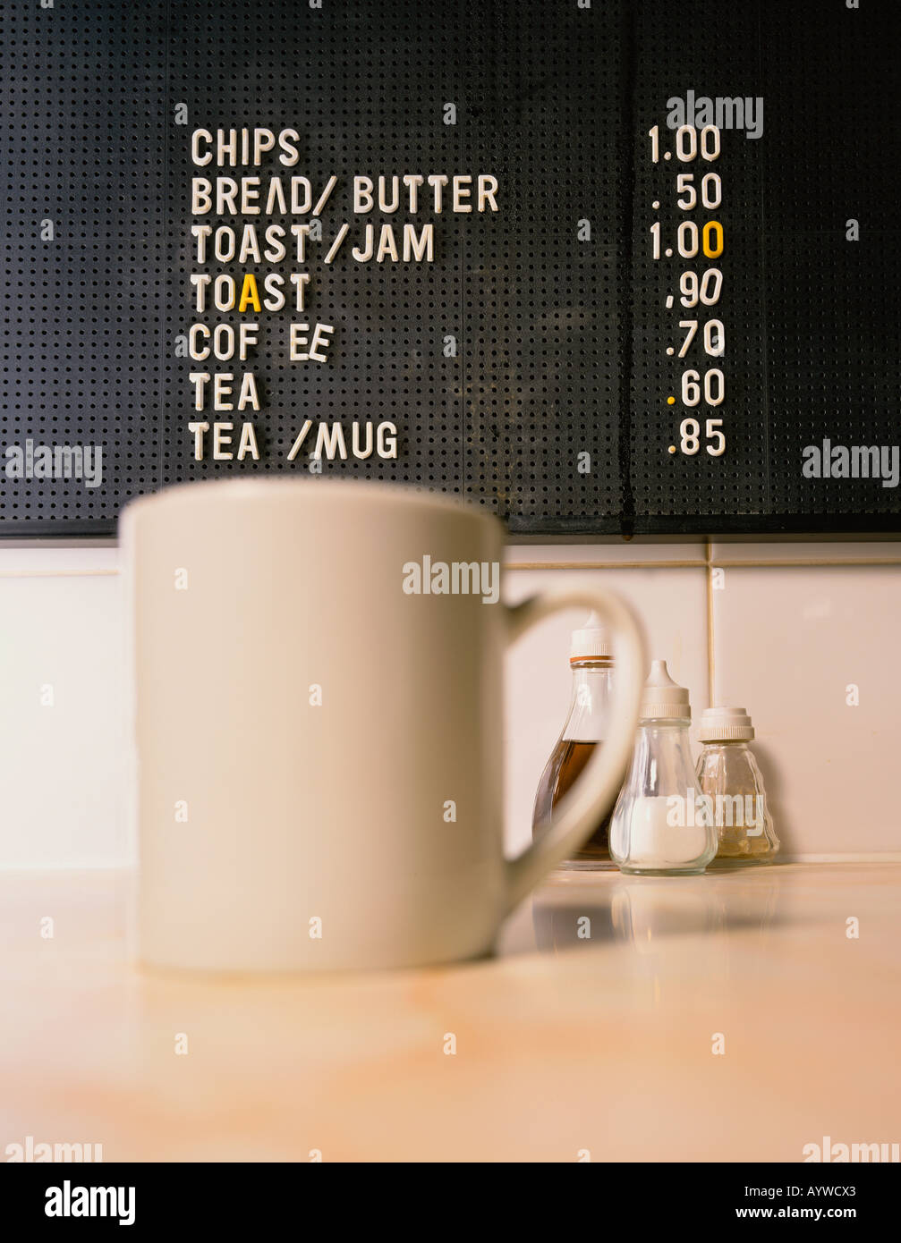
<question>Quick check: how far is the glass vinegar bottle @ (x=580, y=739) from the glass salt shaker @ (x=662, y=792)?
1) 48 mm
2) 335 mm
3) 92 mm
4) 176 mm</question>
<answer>3</answer>
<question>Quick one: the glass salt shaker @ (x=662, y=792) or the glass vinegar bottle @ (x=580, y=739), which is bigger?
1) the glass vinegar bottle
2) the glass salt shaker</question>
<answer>1</answer>
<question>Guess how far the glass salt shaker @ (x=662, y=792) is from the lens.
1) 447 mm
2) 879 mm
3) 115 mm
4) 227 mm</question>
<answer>2</answer>
